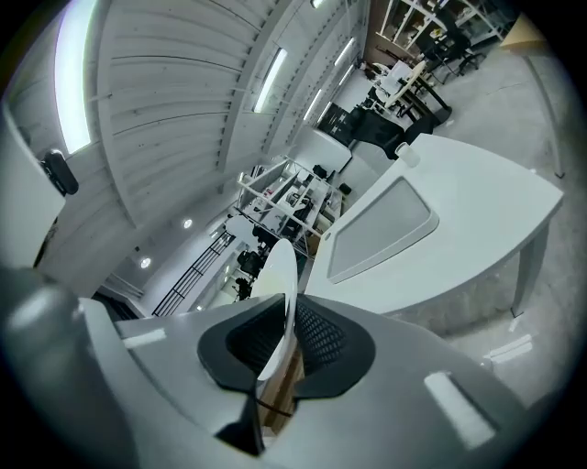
Measured from the camera, the surface at (x=242, y=234) is 7.4 meters away.
Relative to the camera, the surface at (x=188, y=277) sits at a depth of 5.4 meters.
distance from the surface at (x=326, y=294) to the surface at (x=242, y=234) is roughly 7.5 meters
